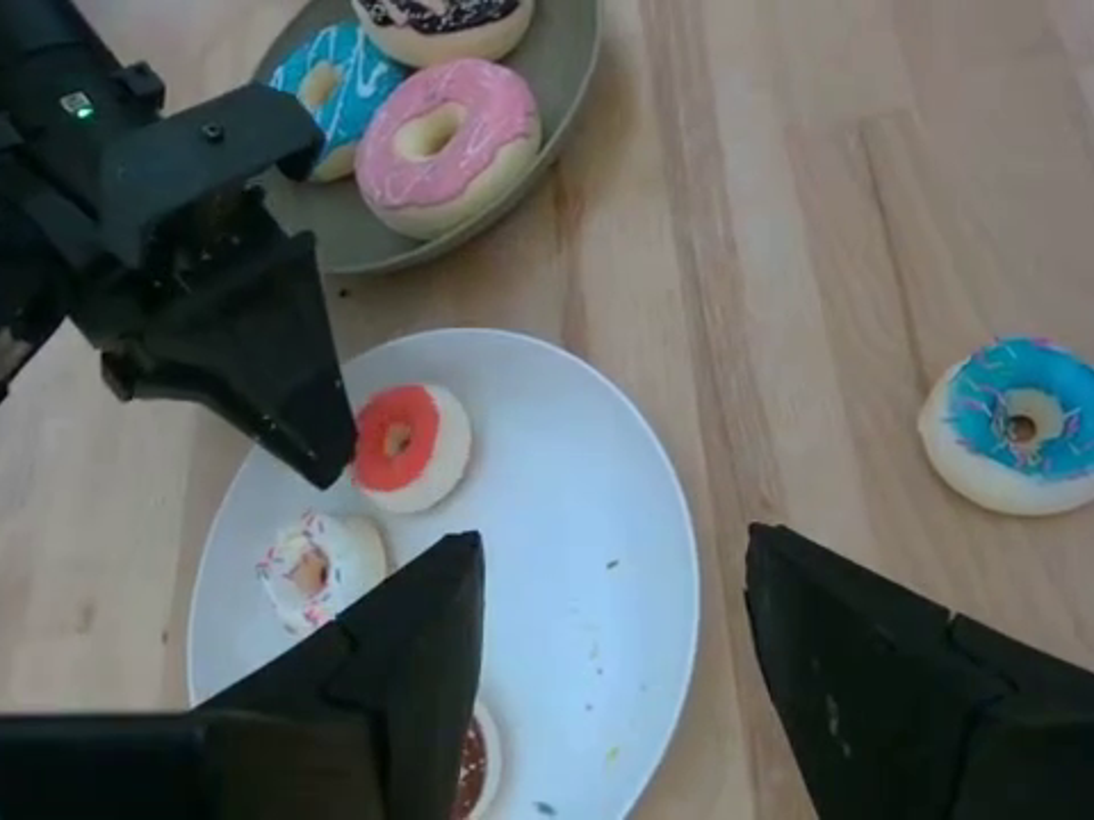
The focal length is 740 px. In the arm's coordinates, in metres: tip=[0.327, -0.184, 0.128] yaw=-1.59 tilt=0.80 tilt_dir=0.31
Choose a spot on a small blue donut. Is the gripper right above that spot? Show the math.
Small blue donut: pixel (1022, 372)
Spot straight below the gripper: (713, 639)
Gap right in the image ≈ 0.094 m
Gap up in the image ≈ 0.065 m
Image right, in the arm's axes = (cos(yaw), sin(yaw)) = (cos(-1.59), sin(-1.59)) = (-0.019, -1.000)
Image up, in the arm's axes = (-sin(yaw), cos(yaw)) = (1.000, -0.019)
Move = gap right × image right + gap up × image up = 0.094 × (-0.019, -1.000) + 0.065 × (1.000, -0.019) = (0.063, -0.095) m
Goal = tip + move = (0.327, -0.184) + (0.063, -0.095) = (0.390, -0.279) m
Length of the move = √(0.063² + (-0.095)²) = 0.114 m
Lined up (within 0.02 m)? 0.114 ≥ 0.02, so no
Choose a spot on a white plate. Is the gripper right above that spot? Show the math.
White plate: pixel (570, 499)
Spot straight below the gripper: (713, 639)
Gap right in the image ≈ -0.044 m
Gap up in the image ≈ 0.047 m
Image right, in the arm's axes = (cos(yaw), sin(yaw)) = (cos(-1.59), sin(-1.59)) = (-0.019, -1.000)
Image up, in the arm's axes = (-sin(yaw), cos(yaw)) = (1.000, -0.019)
Move = gap right × image right + gap up × image up = -0.044 × (-0.019, -1.000) + 0.047 × (1.000, -0.019) = (0.048, 0.043) m
Goal = tip + move = (0.327, -0.184) + (0.048, 0.043) = (0.375, -0.141) m
Length of the move = √(0.048² + 0.043²) = 0.064 m
Lined up (within 0.02 m)? 0.064 ≥ 0.02, so no
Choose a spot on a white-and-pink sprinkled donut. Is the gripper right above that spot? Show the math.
White-and-pink sprinkled donut: pixel (454, 135)
Spot straight below the gripper: (713, 639)
Gap right in the image ≈ -0.083 m
Gap up in the image ≈ 0.198 m
Image right, in the arm's axes = (cos(yaw), sin(yaw)) = (cos(-1.59), sin(-1.59)) = (-0.019, -1.000)
Image up, in the arm's axes = (-sin(yaw), cos(yaw)) = (1.000, -0.019)
Move = gap right × image right + gap up × image up = -0.083 × (-0.019, -1.000) + 0.198 × (1.000, -0.019) = (0.200, 0.079) m
Goal = tip + move = (0.327, -0.184) + (0.200, 0.079) = (0.527, -0.105) m
Length of the move = √(0.200² + 0.079²) = 0.215 m
Lined up (within 0.02 m)? 0.215 ≥ 0.02, so no
